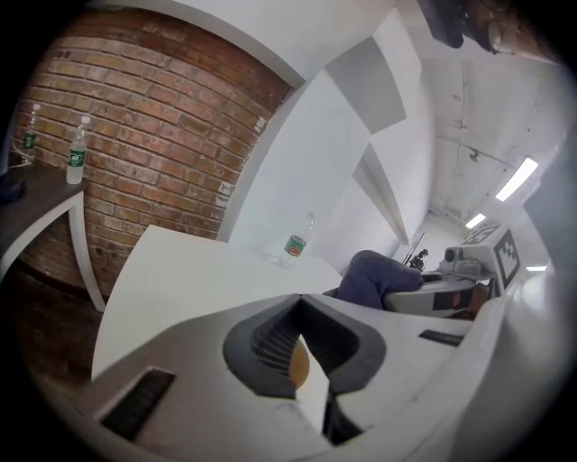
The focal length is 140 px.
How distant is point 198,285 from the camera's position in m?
0.231

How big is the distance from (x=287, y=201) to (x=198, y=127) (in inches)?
16.47

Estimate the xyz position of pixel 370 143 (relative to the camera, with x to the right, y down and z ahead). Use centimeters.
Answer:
(41.7, -46.6, 60.9)

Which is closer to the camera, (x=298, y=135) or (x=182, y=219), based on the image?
(x=298, y=135)

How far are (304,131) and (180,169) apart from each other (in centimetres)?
45.0

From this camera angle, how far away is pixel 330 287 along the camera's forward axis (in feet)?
1.657

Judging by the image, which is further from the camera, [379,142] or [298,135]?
[379,142]

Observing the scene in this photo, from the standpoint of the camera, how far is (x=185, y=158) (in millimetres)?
370

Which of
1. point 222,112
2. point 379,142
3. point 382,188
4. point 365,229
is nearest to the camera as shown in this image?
point 222,112

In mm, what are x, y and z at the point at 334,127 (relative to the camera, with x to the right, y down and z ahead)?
(151, -385, 436)

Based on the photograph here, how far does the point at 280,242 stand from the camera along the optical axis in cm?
55.3

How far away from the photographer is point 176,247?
275 millimetres

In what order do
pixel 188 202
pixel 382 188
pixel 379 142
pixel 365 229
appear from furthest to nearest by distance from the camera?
pixel 365 229 → pixel 382 188 → pixel 379 142 → pixel 188 202

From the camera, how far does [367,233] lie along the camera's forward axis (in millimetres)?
1430

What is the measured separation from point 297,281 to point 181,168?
1.885ft

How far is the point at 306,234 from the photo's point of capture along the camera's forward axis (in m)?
0.464

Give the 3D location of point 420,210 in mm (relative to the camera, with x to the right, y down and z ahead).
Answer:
(1957, -279, 1646)

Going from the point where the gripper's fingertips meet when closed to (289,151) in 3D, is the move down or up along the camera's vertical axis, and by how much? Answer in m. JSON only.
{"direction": "up", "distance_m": 0.303}

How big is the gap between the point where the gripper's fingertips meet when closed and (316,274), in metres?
0.474

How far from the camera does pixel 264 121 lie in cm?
45.8

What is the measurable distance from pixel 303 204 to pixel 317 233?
19.5 centimetres

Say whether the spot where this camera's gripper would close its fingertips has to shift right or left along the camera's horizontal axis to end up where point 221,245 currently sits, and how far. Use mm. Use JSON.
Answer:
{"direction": "left", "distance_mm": 238}

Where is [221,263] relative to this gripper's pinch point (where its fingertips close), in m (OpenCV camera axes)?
(-0.202, 0.038, 0.220)

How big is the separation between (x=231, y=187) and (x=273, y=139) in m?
0.269

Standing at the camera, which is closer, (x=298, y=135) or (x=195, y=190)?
(x=298, y=135)

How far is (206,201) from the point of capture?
0.486 meters

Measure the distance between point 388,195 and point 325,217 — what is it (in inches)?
39.79
